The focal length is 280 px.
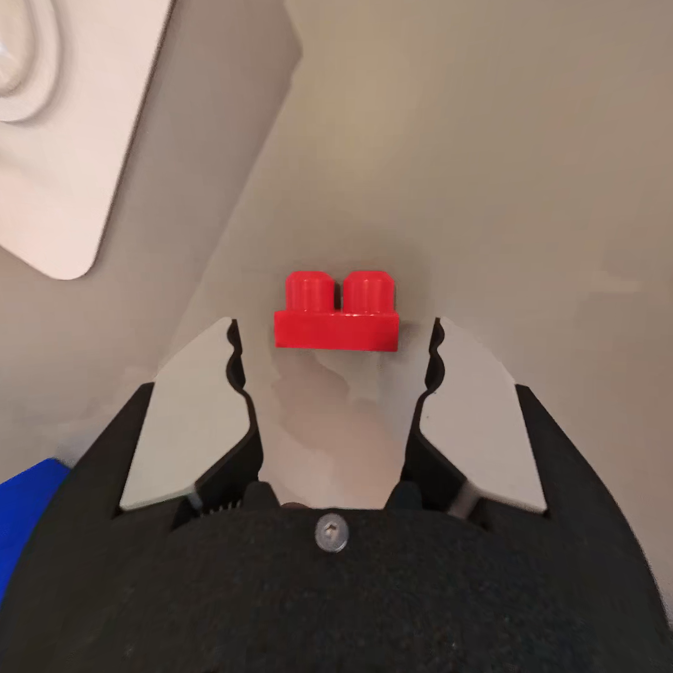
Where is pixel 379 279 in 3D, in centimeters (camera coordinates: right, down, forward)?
(2.1, -2.8, 13.8)

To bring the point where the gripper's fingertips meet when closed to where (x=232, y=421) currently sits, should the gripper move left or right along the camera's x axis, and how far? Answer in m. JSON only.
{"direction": "left", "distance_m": 0.026}

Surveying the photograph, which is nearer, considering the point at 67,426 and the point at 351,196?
the point at 351,196

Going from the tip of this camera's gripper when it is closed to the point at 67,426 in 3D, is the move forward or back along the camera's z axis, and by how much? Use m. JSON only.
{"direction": "forward", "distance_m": 0.094}

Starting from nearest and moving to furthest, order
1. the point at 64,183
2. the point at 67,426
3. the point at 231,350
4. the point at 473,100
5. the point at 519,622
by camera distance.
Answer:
the point at 519,622, the point at 231,350, the point at 473,100, the point at 64,183, the point at 67,426

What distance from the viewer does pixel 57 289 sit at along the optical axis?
0.197m

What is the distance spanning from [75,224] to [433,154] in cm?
21.4

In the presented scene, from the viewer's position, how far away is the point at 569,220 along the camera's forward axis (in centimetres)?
13.9

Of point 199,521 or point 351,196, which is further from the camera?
point 351,196

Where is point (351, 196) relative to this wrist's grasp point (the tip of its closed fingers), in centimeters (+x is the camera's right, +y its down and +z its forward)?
(0.9, -6.5, 0.8)

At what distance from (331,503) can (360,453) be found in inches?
2.15

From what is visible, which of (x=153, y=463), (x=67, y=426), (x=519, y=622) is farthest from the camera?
(x=67, y=426)

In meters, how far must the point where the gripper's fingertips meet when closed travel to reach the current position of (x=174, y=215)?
0.117

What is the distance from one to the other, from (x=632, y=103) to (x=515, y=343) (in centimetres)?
11.5

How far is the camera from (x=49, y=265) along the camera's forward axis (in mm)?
186

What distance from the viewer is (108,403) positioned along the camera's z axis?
0.222 m

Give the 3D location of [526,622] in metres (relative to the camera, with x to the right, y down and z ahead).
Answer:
(0.027, 0.040, 0.040)

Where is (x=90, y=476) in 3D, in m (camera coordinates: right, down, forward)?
(-0.054, 0.030, 0.062)

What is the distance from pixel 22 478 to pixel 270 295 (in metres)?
0.258

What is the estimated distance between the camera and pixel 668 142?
0.408ft

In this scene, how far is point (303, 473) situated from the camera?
0.705 ft

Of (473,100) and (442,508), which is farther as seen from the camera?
(473,100)

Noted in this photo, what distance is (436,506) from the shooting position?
0.231ft

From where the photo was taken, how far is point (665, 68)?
117 mm

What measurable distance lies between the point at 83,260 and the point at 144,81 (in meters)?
0.111

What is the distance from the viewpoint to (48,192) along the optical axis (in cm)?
17.1

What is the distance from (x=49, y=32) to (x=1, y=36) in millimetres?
24
